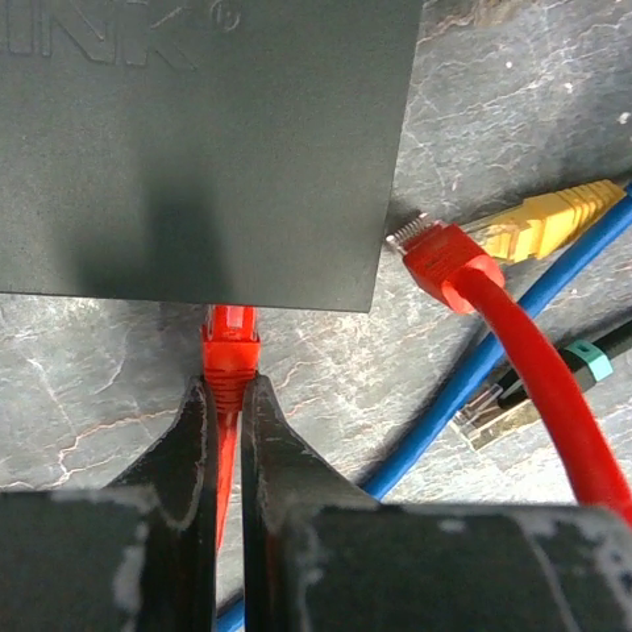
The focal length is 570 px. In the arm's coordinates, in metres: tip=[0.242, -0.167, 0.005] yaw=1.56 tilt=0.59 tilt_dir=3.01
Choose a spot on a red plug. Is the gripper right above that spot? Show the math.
Red plug: at (439, 249)
Where the gripper would land: (232, 383)
Error right in the image ≈ 0.045 m
Error up in the image ≈ 0.038 m
Image right, in the arm's axes = (cos(yaw), sin(yaw)) = (cos(1.56), sin(1.56)) = (0.011, 1.000)
Image up, in the arm's axes = (-sin(yaw), cos(yaw)) = (-1.000, 0.011)
Move = error right × image right + error up × image up = 0.045 × (0.011, 1.000) + 0.038 × (-1.000, 0.011) = (-0.038, 0.045) m
Goal = tip + move = (0.242, -0.167) + (-0.038, 0.045) = (0.204, -0.122) m
Length of the move = √((-0.038)² + 0.045²) = 0.059 m
Lined up (within 0.02 m)? 0.059 ≥ 0.02, so no
